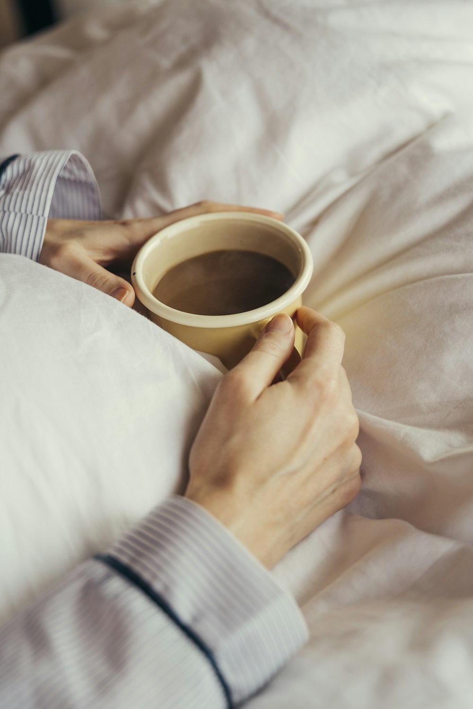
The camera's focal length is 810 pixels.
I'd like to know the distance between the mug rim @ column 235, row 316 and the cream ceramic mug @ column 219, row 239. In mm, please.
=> 85
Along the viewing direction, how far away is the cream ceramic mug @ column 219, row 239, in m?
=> 0.460
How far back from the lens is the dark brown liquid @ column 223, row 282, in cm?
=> 45.6
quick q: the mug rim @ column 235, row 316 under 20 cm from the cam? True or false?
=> false
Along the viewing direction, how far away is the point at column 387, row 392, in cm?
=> 41.0
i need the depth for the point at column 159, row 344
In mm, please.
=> 387
